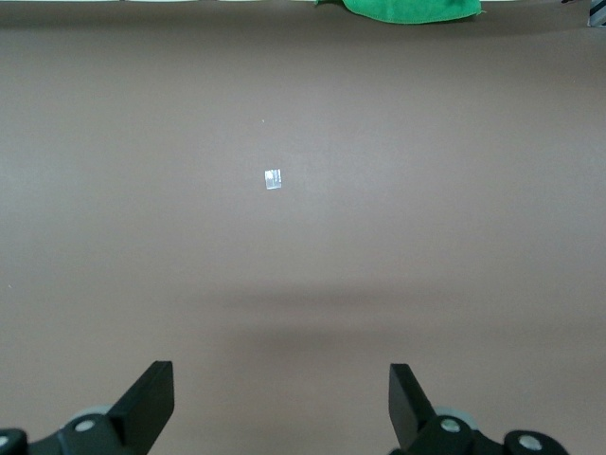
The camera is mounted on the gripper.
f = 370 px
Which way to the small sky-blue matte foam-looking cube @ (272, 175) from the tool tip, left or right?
left
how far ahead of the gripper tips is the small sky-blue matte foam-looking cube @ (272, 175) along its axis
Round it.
43 centimetres
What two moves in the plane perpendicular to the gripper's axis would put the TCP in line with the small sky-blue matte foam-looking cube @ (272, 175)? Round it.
left by 4 centimetres and up by 11 centimetres
